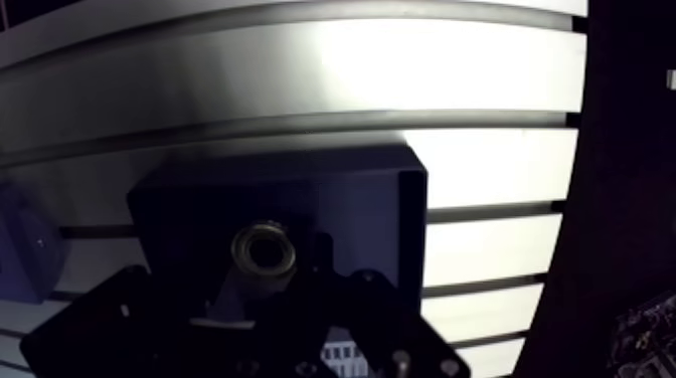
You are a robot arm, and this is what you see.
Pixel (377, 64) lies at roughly six inches from the camera.
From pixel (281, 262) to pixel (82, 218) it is five inches.
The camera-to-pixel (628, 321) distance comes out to fifty-nine inches.
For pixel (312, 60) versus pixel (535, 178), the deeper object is pixel (535, 178).
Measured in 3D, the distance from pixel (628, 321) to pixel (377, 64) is eighty-four inches.
